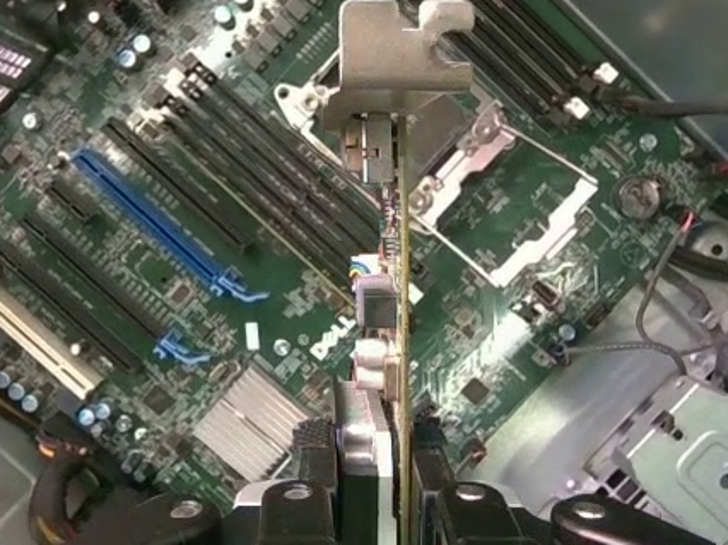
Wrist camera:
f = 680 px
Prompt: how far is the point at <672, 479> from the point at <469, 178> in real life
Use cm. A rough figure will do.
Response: The segment joining the point at <469, 178> and the point at <672, 479> has a length of 15 centimetres.

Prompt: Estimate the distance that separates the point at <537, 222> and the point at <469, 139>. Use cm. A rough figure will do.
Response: The Euclidean distance from the point at <537, 222> to the point at <469, 139> measures 5 centimetres.

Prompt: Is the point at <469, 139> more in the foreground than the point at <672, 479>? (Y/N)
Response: N

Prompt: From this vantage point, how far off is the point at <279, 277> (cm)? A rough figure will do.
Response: In camera coordinates, the point at <279, 277> has a depth of 33 centimetres.

